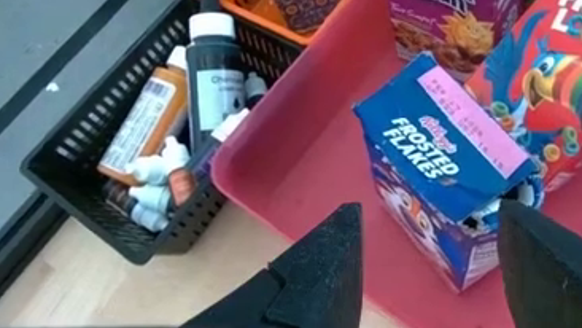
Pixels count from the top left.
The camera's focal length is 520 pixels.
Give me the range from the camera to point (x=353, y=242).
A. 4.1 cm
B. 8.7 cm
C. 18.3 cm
B

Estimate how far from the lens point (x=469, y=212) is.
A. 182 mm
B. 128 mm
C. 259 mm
A

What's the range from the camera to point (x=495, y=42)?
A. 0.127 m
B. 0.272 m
B

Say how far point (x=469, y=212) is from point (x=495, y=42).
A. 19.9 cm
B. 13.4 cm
B

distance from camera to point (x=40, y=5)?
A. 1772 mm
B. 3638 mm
A

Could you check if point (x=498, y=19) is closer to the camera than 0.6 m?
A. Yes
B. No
A

